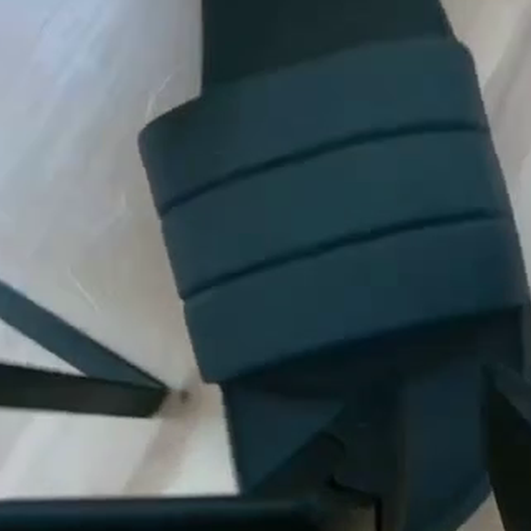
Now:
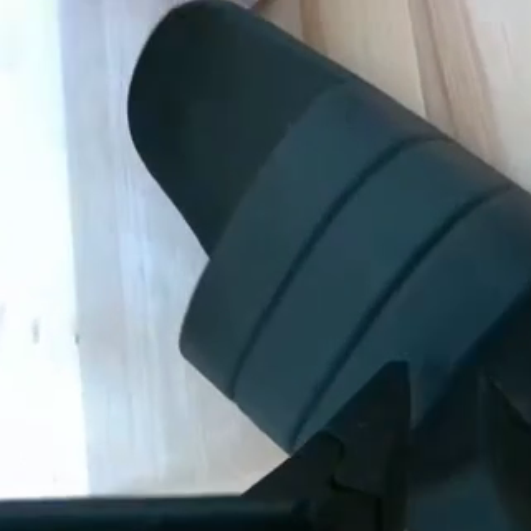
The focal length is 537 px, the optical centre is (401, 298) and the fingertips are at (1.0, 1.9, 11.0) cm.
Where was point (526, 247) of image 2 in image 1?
[495, 278]
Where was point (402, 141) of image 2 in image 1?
[465, 124]
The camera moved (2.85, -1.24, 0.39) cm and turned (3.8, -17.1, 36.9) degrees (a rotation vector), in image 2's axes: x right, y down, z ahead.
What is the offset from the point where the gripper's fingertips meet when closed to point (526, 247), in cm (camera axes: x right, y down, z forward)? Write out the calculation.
Same point in image 1: (495, 278)
Lens distortion: small
Corrected for the turn = (495, 278) rotated by (-3.8, 17.1, -36.9) degrees = (639, 201)
Disparity in x = 639 - 526 = 113 px
Pixels from centre = 639 - 401 = 238 px
Depth = (focal length * move right - pixels from centre * move ahead) / disparity = (537 * 2.85 - 238 * 0.39) / 113 = (1530.45 - 92.82) / 113 = 1437.63 / 113 = 12.7 cm
Right of the camera = (x - centre x) * depth / focal length = (526 - 401) * 12.7 / 537 = 3.0 cm
Down from the camera = (y - centre y) * depth / focal length = (247 - 298) * 12.7 / 537 = -1.2 cm
From the fingertips = (right, down, depth) - fingertips = (3.0, -1.2, 12.7) - (1.0, 1.9, 11.0) = (2.0, -3.1, 1.7) cm
Is that point where the fingertips would close? no
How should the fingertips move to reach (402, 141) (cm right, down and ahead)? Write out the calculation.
Same point in image 1: (465, 124)
Lens distortion: small
Corrected for the turn = (465, 124) rotated by (-3.8, 17.1, -36.9) degrees = (509, 99)
Disparity in x = 509 - 402 = 107 px
Pixels from centre = 509 - 401 = 108 px
Depth = (focal length * move right - pixels from centre * move ahead) / disparity = (537 * 2.85 - 108 * 0.39) / 107 = (1530.45 - 42.12) / 107 = 1488.33 / 107 = 13.9 cm
Right of the camera = (x - centre x) * depth / focal length = (402 - 401) * 13.9 / 537 = 0.0 cm
Down from the camera = (y - centre y) * depth / focal length = (141 - 298) * 13.9 / 537 = -4.1 cm
From the fingertips = (right, down, depth) - fingertips = (0.0, -4.1, 13.9) - (1.0, 1.9, 11.0) = (-1.0, -6.0, 2.9) cm
Is that point where the fingertips would close? no
